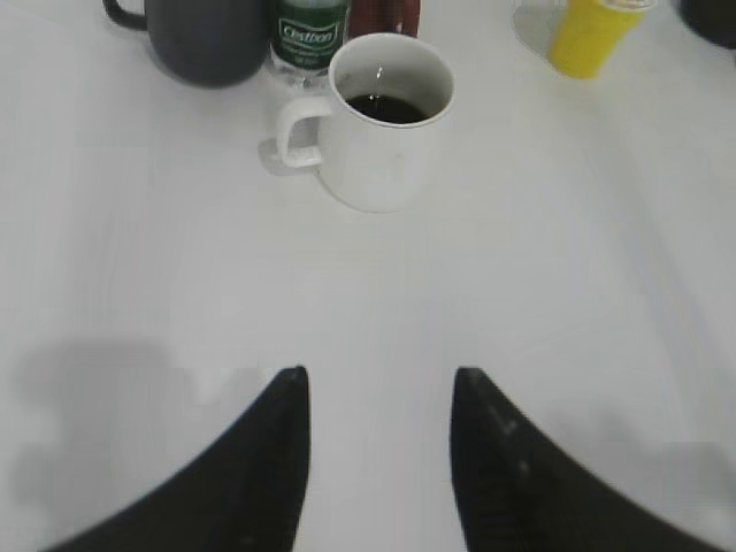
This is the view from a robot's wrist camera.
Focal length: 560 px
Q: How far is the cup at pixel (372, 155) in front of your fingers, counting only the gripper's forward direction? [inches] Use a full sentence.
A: Ignoring sideways offset, the cup at pixel (372, 155) is ahead of the fingertips along the approach axis by 9.9 inches.
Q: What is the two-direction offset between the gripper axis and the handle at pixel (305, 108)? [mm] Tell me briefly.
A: You'd move 43 millimeters left and 36 millimeters up.
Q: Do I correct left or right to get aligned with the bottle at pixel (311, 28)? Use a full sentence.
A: Horizontally, the bottle at pixel (311, 28) is offset from the gripper to the left.
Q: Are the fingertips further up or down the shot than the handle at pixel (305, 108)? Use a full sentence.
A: In the shot, the fingertips appear further down.
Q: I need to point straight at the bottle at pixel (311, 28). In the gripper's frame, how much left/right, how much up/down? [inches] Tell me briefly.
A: Shift 1.8 inches left and 3.2 inches up.
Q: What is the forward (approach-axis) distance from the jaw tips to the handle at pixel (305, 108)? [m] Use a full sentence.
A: Measured along the approach axis, the fingertips are short of the handle at pixel (305, 108) by 0.257 meters.
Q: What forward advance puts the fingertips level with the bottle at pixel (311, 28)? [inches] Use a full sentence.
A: The gripper's remaining advance to be level with the bottle at pixel (311, 28) is 13.0 inches.
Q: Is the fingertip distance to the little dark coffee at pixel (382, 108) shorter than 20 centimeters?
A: No.
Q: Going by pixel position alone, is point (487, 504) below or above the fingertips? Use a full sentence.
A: Point (487, 504) appears below the fingertips in the picture.
